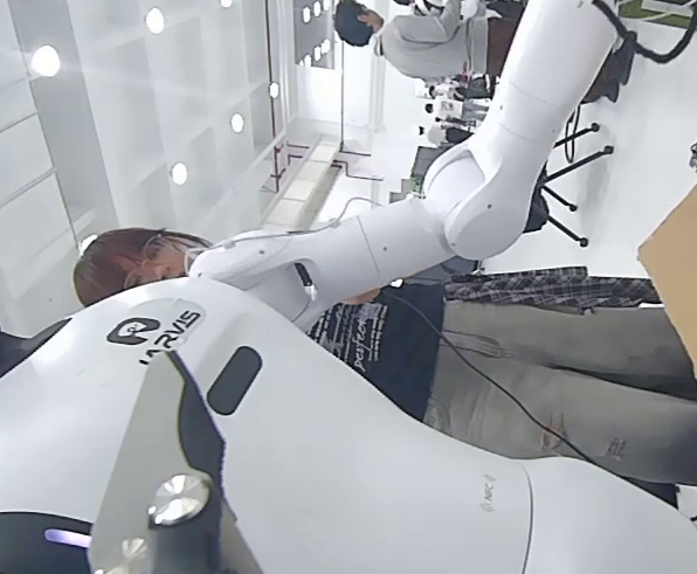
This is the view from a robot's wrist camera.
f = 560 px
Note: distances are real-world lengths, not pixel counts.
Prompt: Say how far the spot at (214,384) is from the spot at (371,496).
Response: 0.142 meters

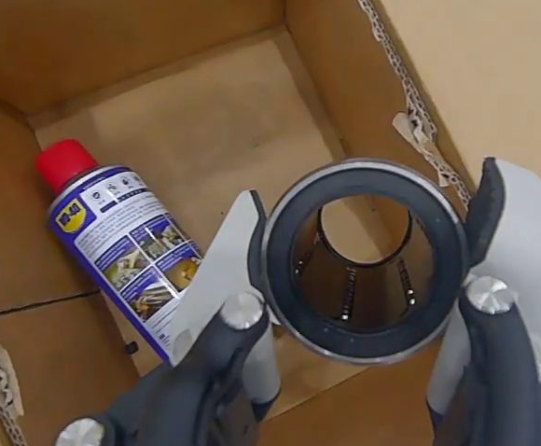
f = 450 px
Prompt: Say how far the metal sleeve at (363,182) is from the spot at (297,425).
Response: 0.261 meters

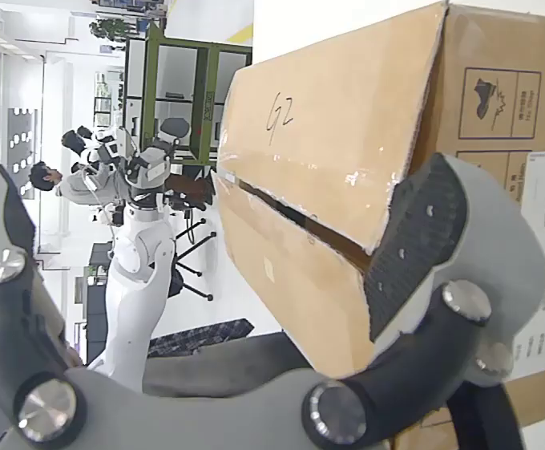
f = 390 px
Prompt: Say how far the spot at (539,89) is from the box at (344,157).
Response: 0.104 meters

